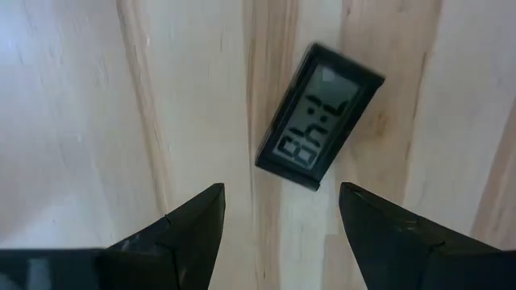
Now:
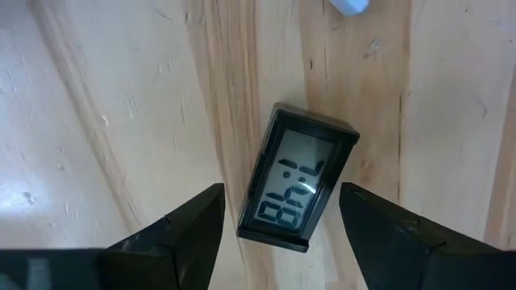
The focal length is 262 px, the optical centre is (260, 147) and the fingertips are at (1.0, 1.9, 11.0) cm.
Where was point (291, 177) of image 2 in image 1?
[314, 114]
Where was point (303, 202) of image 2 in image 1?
[321, 142]
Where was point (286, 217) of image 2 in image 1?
[303, 154]
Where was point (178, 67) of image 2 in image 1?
out of view
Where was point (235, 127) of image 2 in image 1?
[268, 63]
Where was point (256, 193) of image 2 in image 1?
[279, 126]
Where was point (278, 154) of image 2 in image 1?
[306, 89]
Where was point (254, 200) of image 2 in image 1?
[276, 132]
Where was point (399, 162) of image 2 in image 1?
[413, 121]
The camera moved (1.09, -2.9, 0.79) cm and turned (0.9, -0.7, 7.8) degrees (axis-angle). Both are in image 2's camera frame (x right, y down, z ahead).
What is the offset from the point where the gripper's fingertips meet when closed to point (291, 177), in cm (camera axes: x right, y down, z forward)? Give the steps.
In image 1: (314, 114)
Lens distortion: small
Corrected for the turn = (314, 114) rotated by (-0.9, 0.7, -7.8) degrees = (313, 111)
Shift in y = 111 - 177 = -66 px
Pixels from centre = 111 - 147 = -36 px
Depth = (focal length · move down - pixels from centre · move ahead) / shift = (262 · (-2.9) - (-36) · 0.79) / (-66) = (-759.8 - (-28.44)) / (-66) = -731.36 / (-66) = 11.1 cm
Right of the camera = (x - centre x) · depth / focal length = (291 - 260) · 11.1 / 262 = 1.3 cm
Down from the camera = (y - centre y) · depth / focal length = (177 - 147) · 11.1 / 262 = 1.3 cm
Offset = (right, down, depth) - fingertips = (1.3, 1.3, 11.1) - (1.0, 1.9, 11.0) = (0.3, -0.6, 0.1) cm
Between the fingers? yes
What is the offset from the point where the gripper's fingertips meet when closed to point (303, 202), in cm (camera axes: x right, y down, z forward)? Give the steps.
In image 1: (321, 142)
Lens distortion: small
Corrected for the turn = (321, 142) rotated by (-0.9, 0.7, -7.8) degrees = (323, 138)
Shift in y = 138 - 202 = -64 px
Pixels from centre = 138 - 147 = -9 px
Depth = (focal length · move down - pixels from centre · move ahead) / shift = (262 · (-2.9) - (-9) · 0.79) / (-64) = (-759.8 - (-7.11)) / (-64) = -752.69 / (-64) = 11.8 cm
Right of the camera = (x - centre x) · depth / focal length = (303 - 260) · 11.8 / 262 = 1.9 cm
Down from the camera = (y - centre y) · depth / focal length = (202 - 147) · 11.8 / 262 = 2.5 cm
Offset = (right, down, depth) - fingertips = (1.9, 2.5, 11.8) - (1.0, 1.9, 11.0) = (0.9, 0.6, 0.8) cm
Between the fingers? maybe
